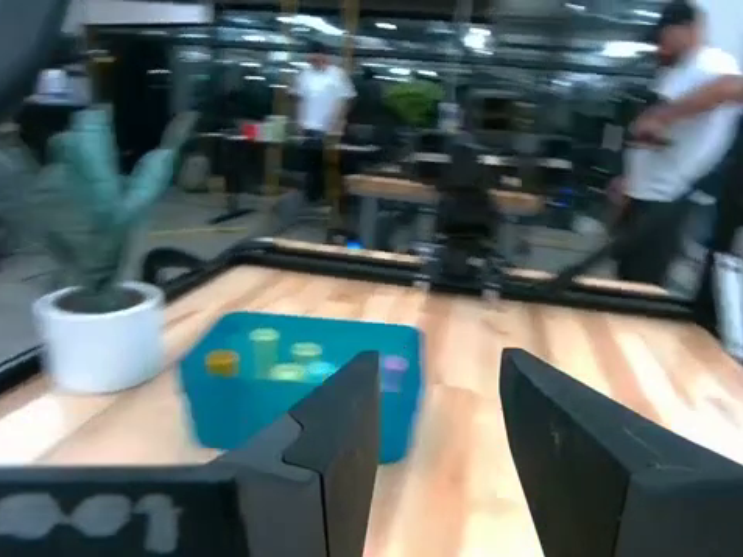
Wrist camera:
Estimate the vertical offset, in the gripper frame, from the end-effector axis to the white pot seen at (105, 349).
The up/down offset of the white pot seen at (105, 349) from the tool axis, in the gripper's own frame, is 14.6 cm down.
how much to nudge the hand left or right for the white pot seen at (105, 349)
Taken left-right from the claw, the white pot seen at (105, 349) is located 26.8 cm to the left.
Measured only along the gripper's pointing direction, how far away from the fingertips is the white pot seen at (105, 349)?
To be level with the white pot seen at (105, 349), the gripper must still advance 29.2 cm.
